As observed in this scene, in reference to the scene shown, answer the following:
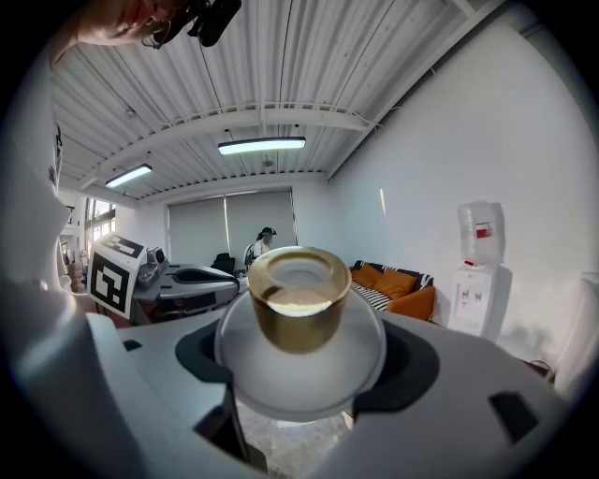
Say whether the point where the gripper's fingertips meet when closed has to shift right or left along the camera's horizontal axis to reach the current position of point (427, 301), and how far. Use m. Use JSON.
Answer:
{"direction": "right", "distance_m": 1.376}

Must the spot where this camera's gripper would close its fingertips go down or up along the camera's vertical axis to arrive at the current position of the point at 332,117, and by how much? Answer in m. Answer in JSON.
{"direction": "up", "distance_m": 1.773}

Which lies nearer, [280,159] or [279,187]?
[280,159]

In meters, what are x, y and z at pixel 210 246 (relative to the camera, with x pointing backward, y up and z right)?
(-3.412, -0.185, -2.438)

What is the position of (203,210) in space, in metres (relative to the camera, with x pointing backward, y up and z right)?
(-3.419, 0.819, -2.694)

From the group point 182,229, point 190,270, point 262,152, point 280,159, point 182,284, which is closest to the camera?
point 182,284

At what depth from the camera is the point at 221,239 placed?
346.2 cm

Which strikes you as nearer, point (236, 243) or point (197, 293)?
point (197, 293)

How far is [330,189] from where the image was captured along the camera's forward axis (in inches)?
146.42

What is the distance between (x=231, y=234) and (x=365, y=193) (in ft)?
10.759

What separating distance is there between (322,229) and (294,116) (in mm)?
2600

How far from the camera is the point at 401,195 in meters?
1.591

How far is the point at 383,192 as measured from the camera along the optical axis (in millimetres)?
1928

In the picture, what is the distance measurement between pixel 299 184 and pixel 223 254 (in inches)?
104.23

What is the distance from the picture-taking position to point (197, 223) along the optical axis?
3.384m

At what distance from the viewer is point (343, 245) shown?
348.7cm

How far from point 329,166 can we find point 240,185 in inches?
92.41

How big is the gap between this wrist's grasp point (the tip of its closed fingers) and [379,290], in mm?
2056

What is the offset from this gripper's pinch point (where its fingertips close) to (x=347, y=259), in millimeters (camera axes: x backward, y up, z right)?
(-3252, -438, 1148)

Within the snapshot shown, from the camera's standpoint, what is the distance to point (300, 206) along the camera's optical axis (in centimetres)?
360.7

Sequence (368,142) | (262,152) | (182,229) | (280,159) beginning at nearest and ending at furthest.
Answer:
(368,142)
(262,152)
(280,159)
(182,229)

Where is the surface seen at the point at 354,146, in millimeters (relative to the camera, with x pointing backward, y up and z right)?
(-2174, 1666, 946)

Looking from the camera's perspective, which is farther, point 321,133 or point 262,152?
point 262,152

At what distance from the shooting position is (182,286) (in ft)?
0.466

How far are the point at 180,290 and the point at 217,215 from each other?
13.156ft

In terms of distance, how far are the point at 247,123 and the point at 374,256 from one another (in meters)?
2.818

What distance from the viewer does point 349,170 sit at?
2752mm
